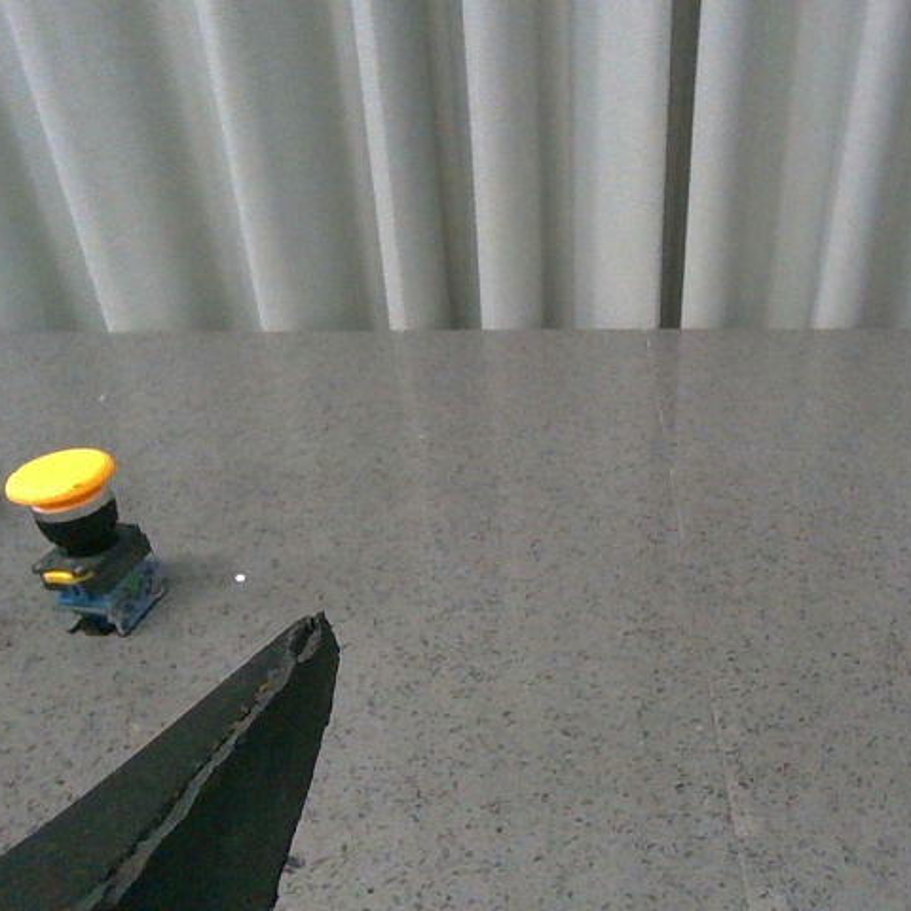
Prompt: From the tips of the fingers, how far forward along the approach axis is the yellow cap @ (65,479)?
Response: 0.181 meters along the approach axis.

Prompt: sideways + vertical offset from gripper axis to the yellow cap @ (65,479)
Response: You'd move 0.206 meters to the left and 0.086 meters down.

